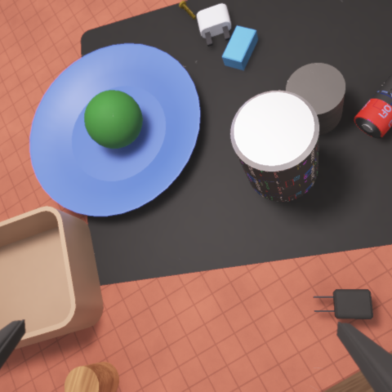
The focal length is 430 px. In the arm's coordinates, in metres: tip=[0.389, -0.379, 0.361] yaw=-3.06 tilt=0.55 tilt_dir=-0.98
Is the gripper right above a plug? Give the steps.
Plug: at (351, 304)
Where the gripper would land: (273, 320)
Offset right in the picture ≈ 0.071 m
Offset up in the picture ≈ 0.014 m
Picture right, in the arm's axes = (cos(yaw), sin(yaw)) = (cos(-3.06), sin(-3.06)) = (-0.997, -0.082)
Picture up, in the arm's axes = (-sin(yaw), cos(yaw)) = (0.082, -0.997)
Move = offset right × picture right + offset up × picture up = 0.071 × (-0.997, -0.082) + 0.014 × (0.082, -0.997) = (-0.070, -0.020) m
Target = tip + move = (0.389, -0.379) + (-0.070, -0.020) = (0.319, -0.399) m
Distance to move = √((-0.070)² + (-0.020)²) = 0.073 m
Lined up (within 0.02 m)? 0.073 ≥ 0.02, so no
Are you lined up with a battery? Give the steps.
Battery: at (388, 104)
Where the gripper would land: (273, 320)
Offset right in the picture ≈ 0.122 m
Offset up in the picture ≈ 0.202 m
Picture right, in the arm's axes = (cos(yaw), sin(yaw)) = (cos(-3.06), sin(-3.06)) = (-0.997, -0.082)
Picture up, in the arm's axes = (-sin(yaw), cos(yaw)) = (0.082, -0.997)
Move = offset right × picture right + offset up × picture up = 0.122 × (-0.997, -0.082) + 0.202 × (0.082, -0.997) = (-0.105, -0.211) m
Target = tip + move = (0.389, -0.379) + (-0.105, -0.211) = (0.284, -0.590) m
Distance to move = √((-0.105)² + (-0.211)²) = 0.236 m
Lined up (within 0.02 m)? 0.236 ≥ 0.02, so no
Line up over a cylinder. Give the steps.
Cylinder: at (93, 378)
Where the gripper would land: (273, 320)
Offset right in the picture ≈ -0.169 m
Offset up in the picture ≈ -0.055 m
Picture right, in the arm's axes = (cos(yaw), sin(yaw)) = (cos(-3.06), sin(-3.06)) = (-0.997, -0.082)
Picture up, in the arm's axes = (-sin(yaw), cos(yaw)) = (0.082, -0.997)
Move = offset right × picture right + offset up × picture up = -0.169 × (-0.997, -0.082) + (-0.055) × (0.082, -0.997) = (0.164, 0.069) m
Target = tip + move = (0.389, -0.379) + (0.164, 0.069) = (0.553, -0.310) m
Distance to move = √(0.164² + 0.069²) = 0.178 m
Already lined up (within 0.02 m)? 0.178 ≥ 0.02, so no
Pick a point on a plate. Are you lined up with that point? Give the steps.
Plate: at (130, 167)
Where the gripper would land: (273, 320)
Offset right in the picture ≈ -0.158 m
Offset up in the picture ≈ 0.173 m
Picture right, in the arm's axes = (cos(yaw), sin(yaw)) = (cos(-3.06), sin(-3.06)) = (-0.997, -0.082)
Picture up, in the arm's axes = (-sin(yaw), cos(yaw)) = (0.082, -0.997)
Move = offset right × picture right + offset up × picture up = -0.158 × (-0.997, -0.082) + 0.173 × (0.082, -0.997) = (0.172, -0.160) m
Target = tip + move = (0.389, -0.379) + (0.172, -0.160) = (0.561, -0.539) m
Distance to move = √(0.172² + (-0.160)²) = 0.235 m
Lined up (within 0.02 m)? 0.235 ≥ 0.02, so no
